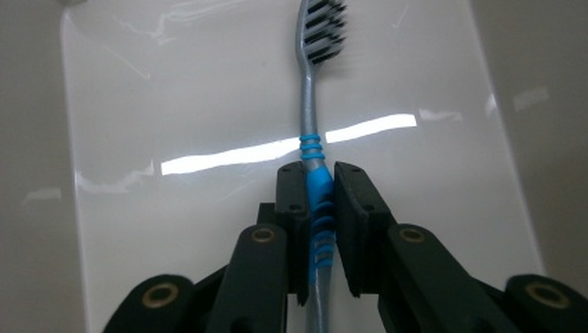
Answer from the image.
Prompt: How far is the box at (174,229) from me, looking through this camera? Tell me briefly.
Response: Estimated at 118 millimeters.

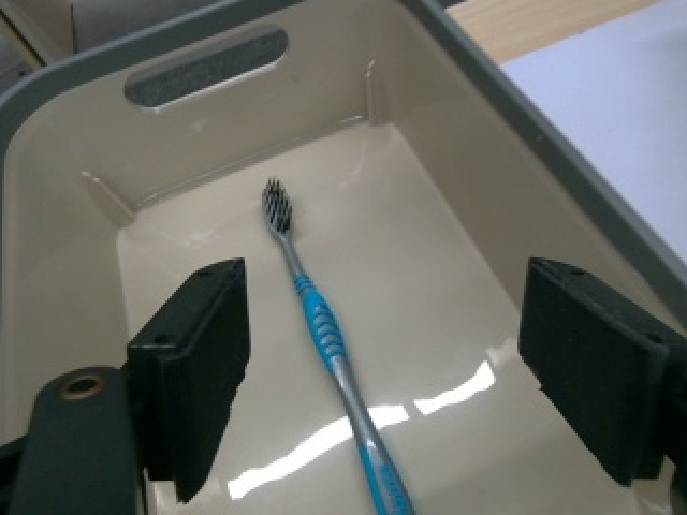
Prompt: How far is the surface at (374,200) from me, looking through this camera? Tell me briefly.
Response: Estimated at 246 millimeters.

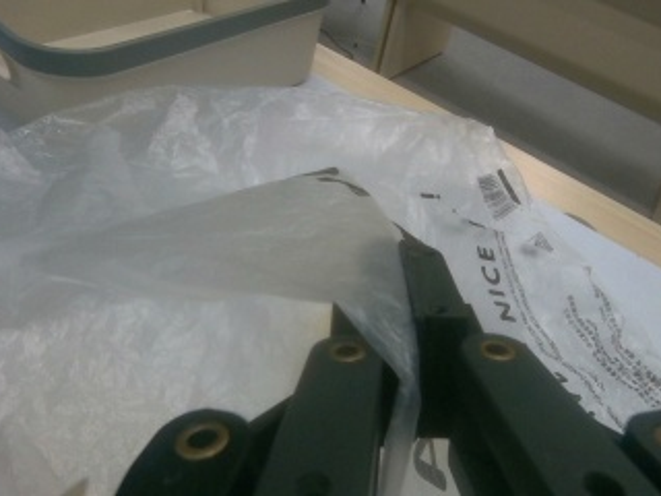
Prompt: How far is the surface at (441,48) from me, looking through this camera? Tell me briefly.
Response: Estimated at 2122 millimeters.

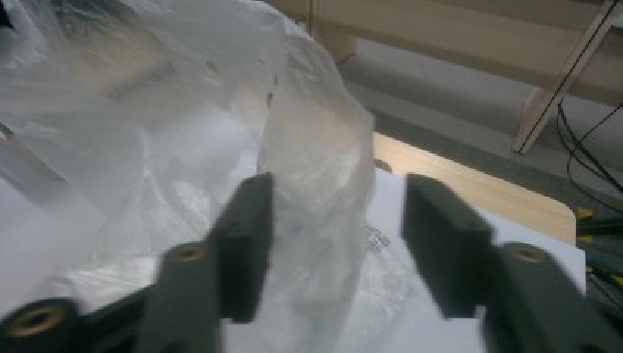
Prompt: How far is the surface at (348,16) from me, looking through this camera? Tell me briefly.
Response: Estimated at 1621 millimeters.

